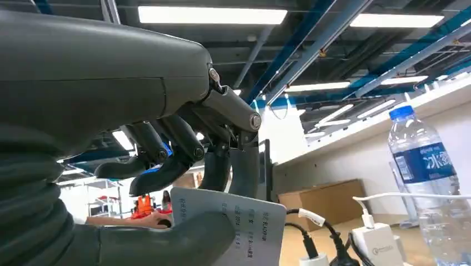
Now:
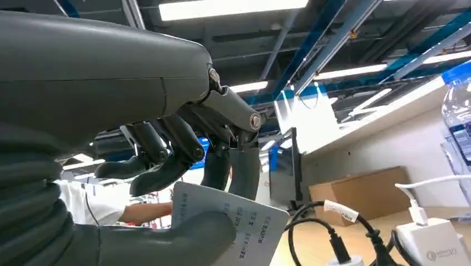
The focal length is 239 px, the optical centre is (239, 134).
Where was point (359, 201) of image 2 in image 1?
[321, 209]
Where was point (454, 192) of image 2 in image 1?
[397, 202]
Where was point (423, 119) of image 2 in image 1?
[377, 140]
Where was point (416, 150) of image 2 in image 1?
[371, 165]
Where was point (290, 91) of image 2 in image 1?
[262, 101]
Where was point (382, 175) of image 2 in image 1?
[343, 186]
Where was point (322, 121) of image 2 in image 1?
[291, 131]
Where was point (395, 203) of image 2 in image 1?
[351, 211]
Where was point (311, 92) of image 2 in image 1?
[281, 103]
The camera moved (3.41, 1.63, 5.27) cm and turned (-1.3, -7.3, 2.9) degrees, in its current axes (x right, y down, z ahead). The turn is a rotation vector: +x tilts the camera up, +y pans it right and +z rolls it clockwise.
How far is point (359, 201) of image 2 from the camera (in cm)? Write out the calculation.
Match in image 1: (321, 209)
Lens distortion: small
Without the rotation = (321, 209) rotated by (1.3, 7.3, -2.9) degrees = (360, 202)
Parallax in x = 360 - 359 = 1 px, too small to triangulate
Depth by eye ≈ 65.5 cm
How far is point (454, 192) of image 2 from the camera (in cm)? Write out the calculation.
Match in image 1: (397, 202)
Lens distortion: small
Without the rotation = (397, 202) rotated by (1.3, 7.3, -2.9) degrees = (447, 193)
Parallax in x = 447 - 454 = -7 px, too small to triangulate
Depth by eye ≈ 55.8 cm
